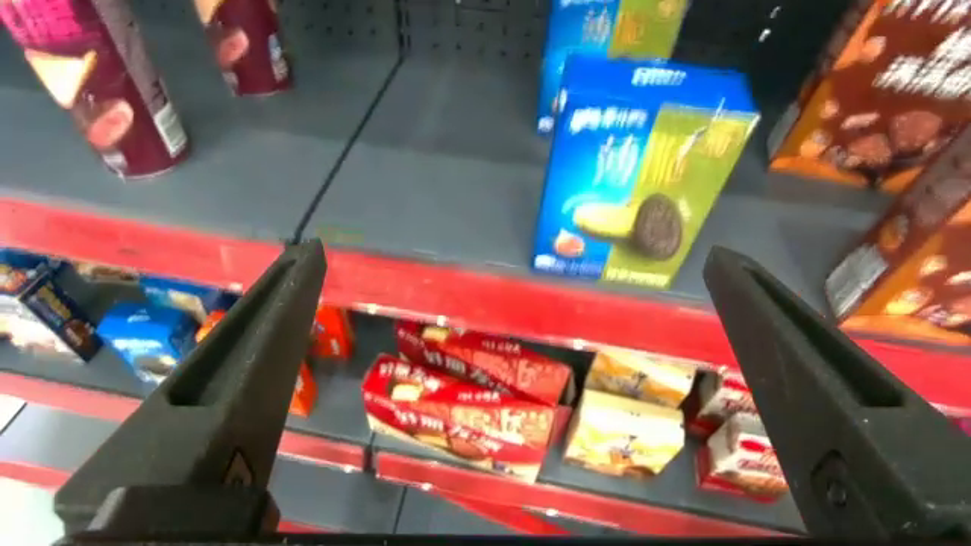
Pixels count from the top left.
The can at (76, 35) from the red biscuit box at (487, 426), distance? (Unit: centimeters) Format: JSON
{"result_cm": 50.2}
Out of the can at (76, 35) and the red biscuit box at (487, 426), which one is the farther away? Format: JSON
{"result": "red biscuit box"}
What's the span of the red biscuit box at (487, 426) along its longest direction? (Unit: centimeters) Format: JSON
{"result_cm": 22.9}
